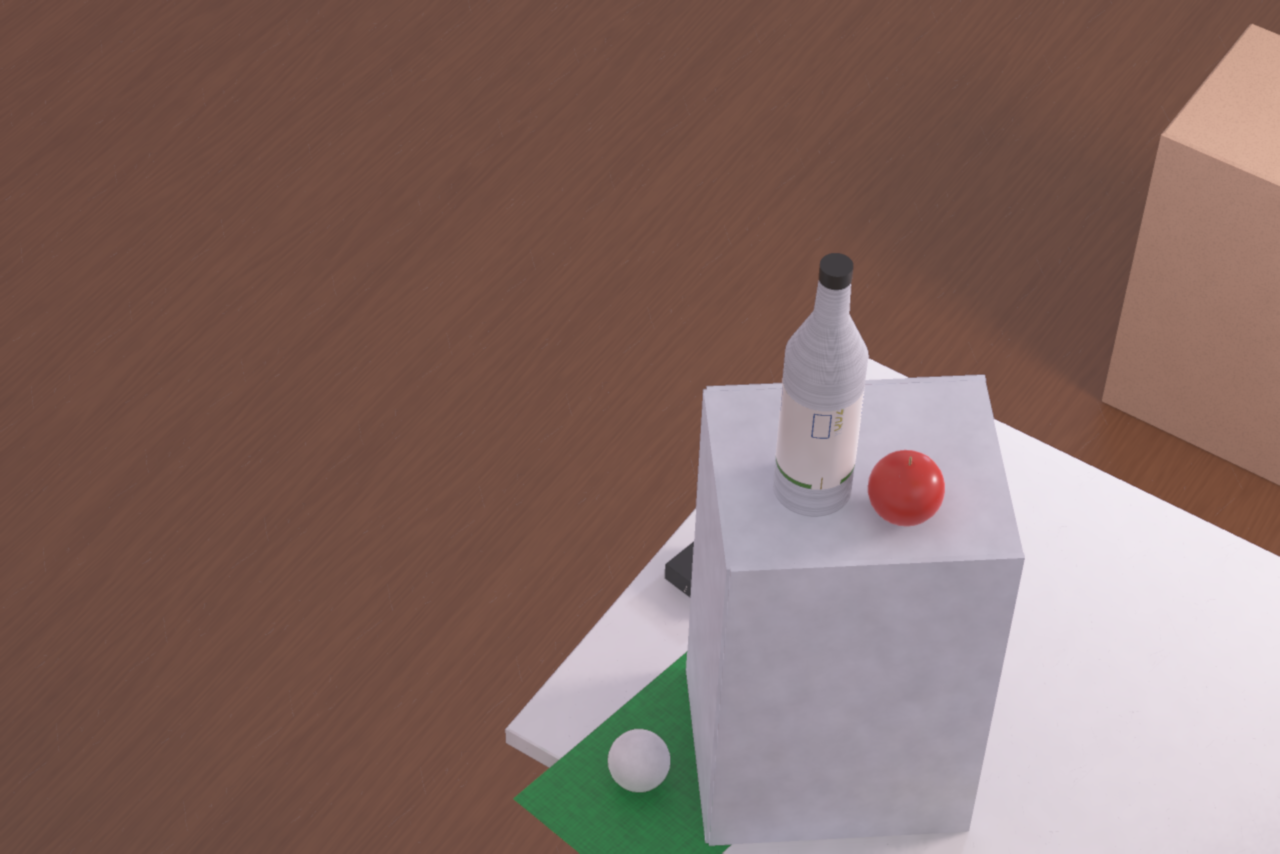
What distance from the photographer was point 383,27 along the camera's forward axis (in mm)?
5119

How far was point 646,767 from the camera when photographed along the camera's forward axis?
2.908 metres

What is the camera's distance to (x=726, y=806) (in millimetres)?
2857

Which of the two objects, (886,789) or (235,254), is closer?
(886,789)

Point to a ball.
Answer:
(639, 760)

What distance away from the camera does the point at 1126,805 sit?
2.957 m

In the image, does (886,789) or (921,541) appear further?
(886,789)

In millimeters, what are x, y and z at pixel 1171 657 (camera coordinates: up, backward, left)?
(-261, -3093, -601)

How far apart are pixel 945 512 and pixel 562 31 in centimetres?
267.3

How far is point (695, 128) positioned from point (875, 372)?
65.23 inches

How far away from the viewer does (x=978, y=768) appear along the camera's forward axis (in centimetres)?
284.1

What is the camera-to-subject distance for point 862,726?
108.98 inches

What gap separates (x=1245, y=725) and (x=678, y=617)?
643 mm

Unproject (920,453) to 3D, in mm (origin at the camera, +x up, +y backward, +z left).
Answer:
(-25, -2586, -265)

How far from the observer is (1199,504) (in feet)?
14.382

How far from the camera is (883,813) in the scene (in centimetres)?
289.0

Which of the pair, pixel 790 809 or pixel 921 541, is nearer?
pixel 921 541

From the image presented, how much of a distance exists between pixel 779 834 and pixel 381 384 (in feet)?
5.846
